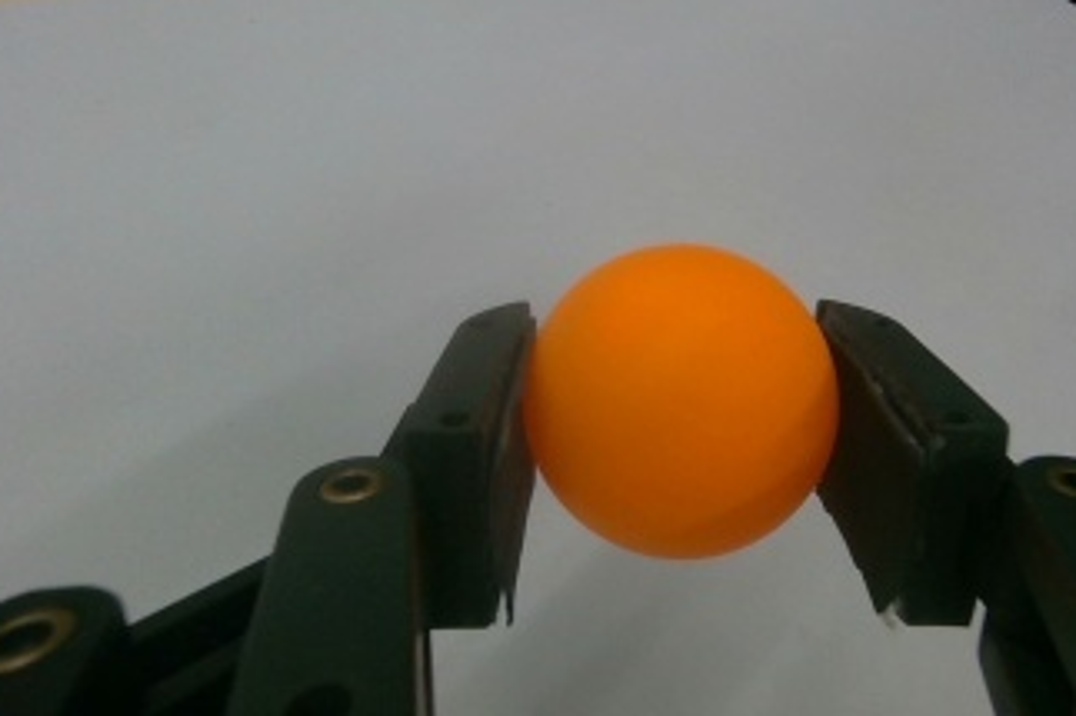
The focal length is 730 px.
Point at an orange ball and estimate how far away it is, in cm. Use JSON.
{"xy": [684, 381], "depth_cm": 6.8}
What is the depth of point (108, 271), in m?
0.181
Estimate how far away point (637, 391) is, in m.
0.069
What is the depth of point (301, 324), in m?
0.183
